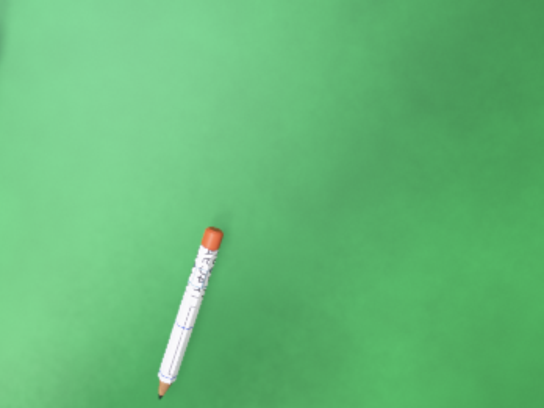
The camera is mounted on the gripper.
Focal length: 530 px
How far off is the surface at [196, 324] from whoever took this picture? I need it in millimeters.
245 mm
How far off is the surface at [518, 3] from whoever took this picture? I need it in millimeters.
216 mm
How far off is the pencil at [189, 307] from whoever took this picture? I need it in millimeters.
235 mm
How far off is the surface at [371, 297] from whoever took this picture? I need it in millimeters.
242 mm
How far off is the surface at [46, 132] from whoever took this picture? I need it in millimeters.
226 mm
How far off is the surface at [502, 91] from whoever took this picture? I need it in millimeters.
223 mm
